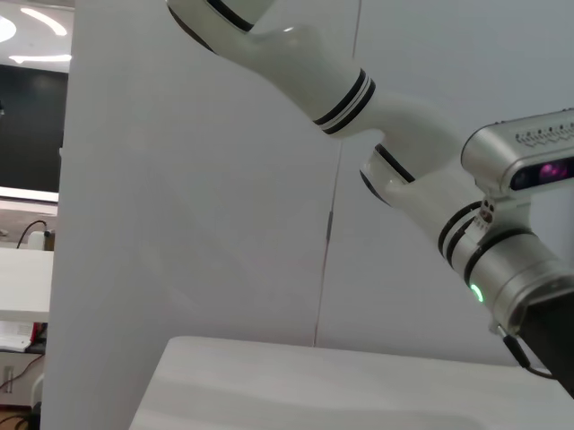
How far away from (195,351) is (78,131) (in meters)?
0.34

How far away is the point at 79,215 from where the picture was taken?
764 millimetres

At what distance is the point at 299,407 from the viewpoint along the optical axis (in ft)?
2.01

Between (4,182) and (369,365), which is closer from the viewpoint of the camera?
(369,365)

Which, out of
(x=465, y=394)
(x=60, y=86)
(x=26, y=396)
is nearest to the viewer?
(x=465, y=394)

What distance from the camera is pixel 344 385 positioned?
2.256 ft

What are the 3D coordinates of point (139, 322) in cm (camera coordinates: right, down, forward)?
(-22.2, 15.2, 78.8)

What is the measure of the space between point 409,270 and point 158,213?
0.38m

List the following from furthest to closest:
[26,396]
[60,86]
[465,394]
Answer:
[60,86] → [26,396] → [465,394]

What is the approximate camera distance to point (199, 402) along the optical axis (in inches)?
23.28

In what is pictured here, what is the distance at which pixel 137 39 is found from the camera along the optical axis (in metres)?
0.74

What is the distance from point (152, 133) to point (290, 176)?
0.663ft

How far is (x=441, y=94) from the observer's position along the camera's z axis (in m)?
0.79

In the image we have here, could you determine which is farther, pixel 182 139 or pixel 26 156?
pixel 26 156

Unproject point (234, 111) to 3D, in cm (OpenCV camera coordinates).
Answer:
(-8.2, -14.9, 76.5)

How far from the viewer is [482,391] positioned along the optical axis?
0.73 m

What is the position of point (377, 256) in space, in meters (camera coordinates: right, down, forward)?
(0.125, 0.059, 0.809)

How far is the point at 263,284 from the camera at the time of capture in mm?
797

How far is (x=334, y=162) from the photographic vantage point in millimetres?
786

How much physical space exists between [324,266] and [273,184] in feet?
0.47

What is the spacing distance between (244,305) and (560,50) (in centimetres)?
59.5

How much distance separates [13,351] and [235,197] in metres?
1.34

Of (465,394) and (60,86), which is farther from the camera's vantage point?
(60,86)
